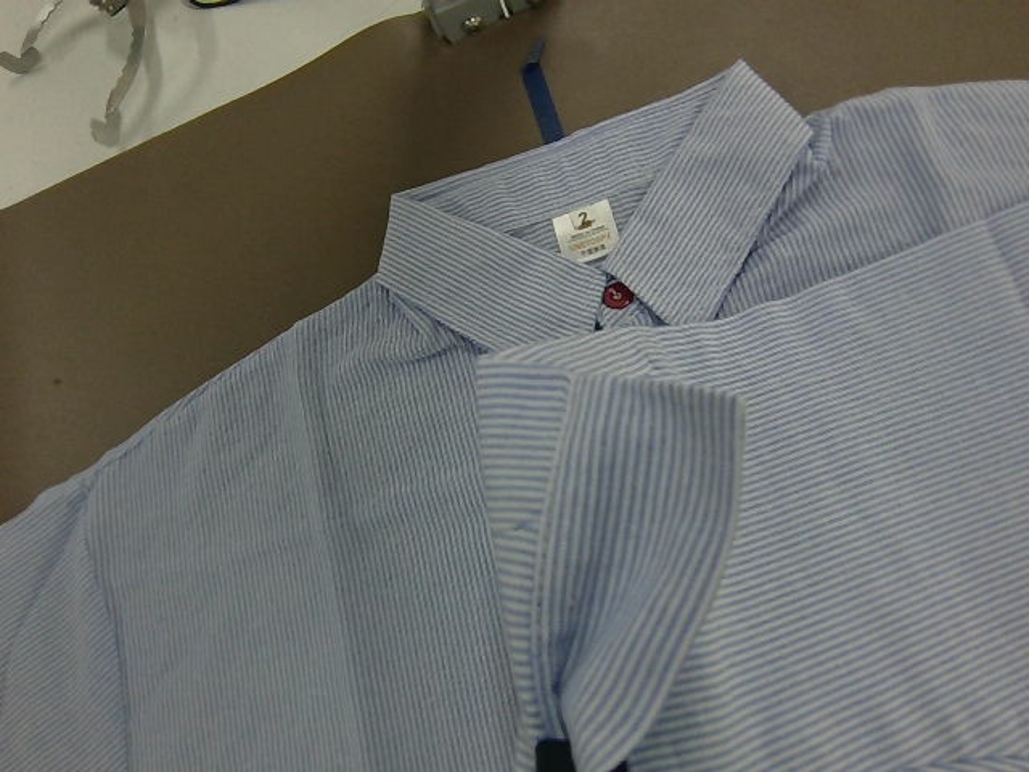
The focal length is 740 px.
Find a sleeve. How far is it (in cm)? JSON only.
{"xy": [61, 698], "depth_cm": 32.5}
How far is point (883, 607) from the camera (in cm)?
25.5
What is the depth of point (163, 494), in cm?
34.1
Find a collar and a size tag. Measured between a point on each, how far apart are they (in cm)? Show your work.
Collar: at (713, 151), depth ≈ 30.8 cm
Size tag: at (587, 232), depth ≈ 32.1 cm
Gap in the image plane ≈ 5.9 cm
Depth gap = 32.1 − 30.8 = 1.3 cm
Distance = √(gap in the image plane² + depth gap²) = √(5.9² + 1.3²) = 6.0 cm
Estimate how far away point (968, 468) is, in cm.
26.0
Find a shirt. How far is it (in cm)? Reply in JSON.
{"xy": [759, 513], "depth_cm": 27.3}
